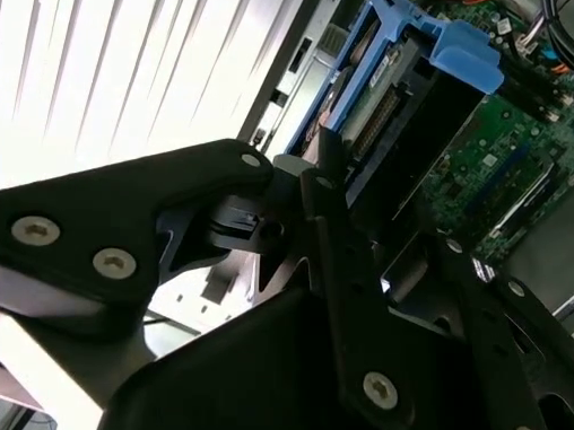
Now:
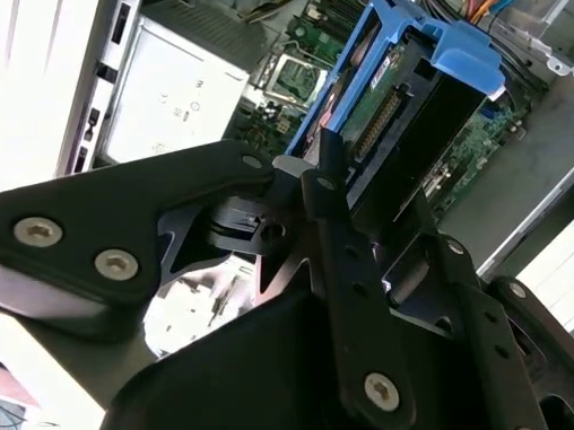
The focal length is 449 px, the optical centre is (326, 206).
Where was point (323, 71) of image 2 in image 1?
hidden
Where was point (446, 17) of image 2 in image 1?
[568, 48]
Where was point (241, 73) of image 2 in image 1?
hidden
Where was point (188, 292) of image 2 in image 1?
hidden
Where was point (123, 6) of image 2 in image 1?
[305, 40]
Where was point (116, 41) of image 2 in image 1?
[293, 70]
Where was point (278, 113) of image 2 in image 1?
hidden
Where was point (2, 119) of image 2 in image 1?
[121, 131]
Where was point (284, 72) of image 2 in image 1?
hidden
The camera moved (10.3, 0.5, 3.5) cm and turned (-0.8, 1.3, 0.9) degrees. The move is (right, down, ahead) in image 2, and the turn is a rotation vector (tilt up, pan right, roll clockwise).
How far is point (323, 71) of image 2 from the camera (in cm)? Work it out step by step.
Same point in image 1: hidden, so can't triangulate
Depth: about 43.6 cm
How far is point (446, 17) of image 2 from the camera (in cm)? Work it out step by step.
Same point in image 1: (568, 48)
Lens distortion: small
Without the rotation = (568, 48) rotated by (0.8, -1.3, -0.9) degrees = (554, 39)
Disparity in x = 554 - 446 = 108 px
Pixels from centre = 554 - 326 = 228 px
Depth = (focal length * move right - pixels from centre * move ahead) / disparity = (449 * 10.3 - 228 * 3.5) / 108 = (4624.7 - 798) / 108 = 3826.7 / 108 = 35.4 cm
